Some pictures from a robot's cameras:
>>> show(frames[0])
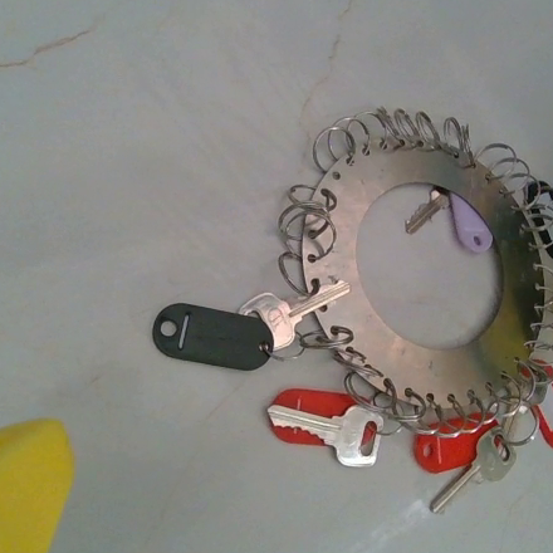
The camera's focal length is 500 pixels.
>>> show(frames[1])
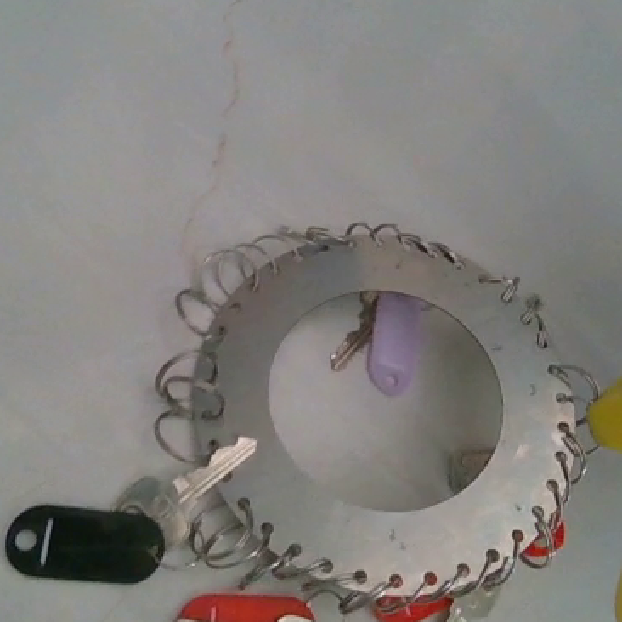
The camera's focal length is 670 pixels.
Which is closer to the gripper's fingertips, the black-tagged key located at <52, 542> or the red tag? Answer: black-tagged key
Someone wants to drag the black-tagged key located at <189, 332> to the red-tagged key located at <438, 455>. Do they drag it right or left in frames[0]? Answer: right
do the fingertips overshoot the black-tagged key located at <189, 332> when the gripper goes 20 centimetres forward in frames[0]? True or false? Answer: True
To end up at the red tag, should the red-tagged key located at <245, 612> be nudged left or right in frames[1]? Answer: right
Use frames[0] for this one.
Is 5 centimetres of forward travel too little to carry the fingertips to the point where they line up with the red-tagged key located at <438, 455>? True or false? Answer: True
